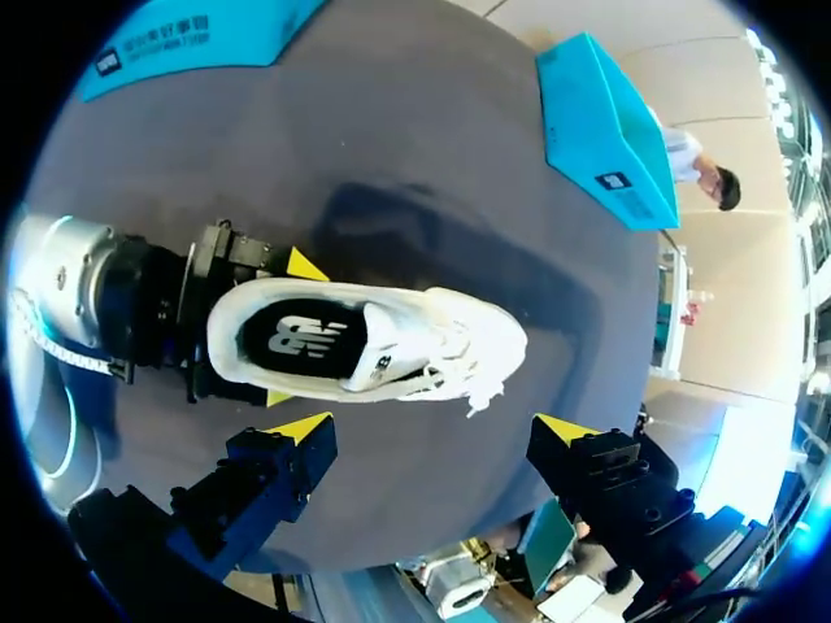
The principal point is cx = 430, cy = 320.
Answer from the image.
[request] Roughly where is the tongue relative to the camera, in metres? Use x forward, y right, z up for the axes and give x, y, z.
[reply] (0.159, -0.022, -0.018)
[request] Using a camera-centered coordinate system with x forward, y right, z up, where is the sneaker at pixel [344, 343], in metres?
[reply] (0.210, -0.072, -0.019)
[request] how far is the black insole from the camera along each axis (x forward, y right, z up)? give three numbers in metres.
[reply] (0.189, -0.102, -0.013)
